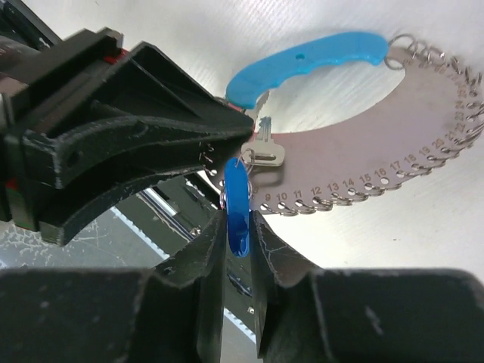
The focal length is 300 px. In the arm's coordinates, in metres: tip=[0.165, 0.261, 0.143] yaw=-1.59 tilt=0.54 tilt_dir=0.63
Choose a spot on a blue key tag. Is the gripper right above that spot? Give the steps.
Blue key tag: pixel (236, 184)
Going straight down, the gripper lands at: (249, 198)
Offset right in the picture ≈ 0.000 m
Offset up in the picture ≈ 0.019 m
Picture right, in the arm's axes = (cos(yaw), sin(yaw)) = (cos(-1.59), sin(-1.59)) = (-0.019, -1.000)
Picture up, in the arm's axes = (-sin(yaw), cos(yaw)) = (1.000, -0.019)
Move = offset right * picture right + offset up * picture up = 0.000 * (-0.019, -1.000) + 0.019 * (1.000, -0.019) = (0.019, 0.000) m
New position = tip + move = (0.165, 0.261) + (0.019, 0.000) = (0.184, 0.261) m
Length of the move = sqrt(0.019^2 + 0.000^2) = 0.019 m
Lined up (within 0.02 m)? 0.019 < 0.02, so yes
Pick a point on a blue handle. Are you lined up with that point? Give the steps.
Blue handle: pixel (340, 48)
Going straight down, the gripper lands at: (249, 198)
Offset right in the picture ≈ 0.033 m
Offset up in the picture ≈ 0.074 m
Picture right, in the arm's axes = (cos(yaw), sin(yaw)) = (cos(-1.59), sin(-1.59)) = (-0.019, -1.000)
Picture up, in the arm's axes = (-sin(yaw), cos(yaw)) = (1.000, -0.019)
Move = offset right * picture right + offset up * picture up = 0.033 * (-0.019, -1.000) + 0.074 * (1.000, -0.019) = (0.073, -0.034) m
New position = tip + move = (0.165, 0.261) + (0.073, -0.034) = (0.238, 0.227) m
Length of the move = sqrt(0.073^2 + (-0.034)^2) = 0.081 m
Lined up (within 0.02 m)? 0.081 >= 0.02, so no
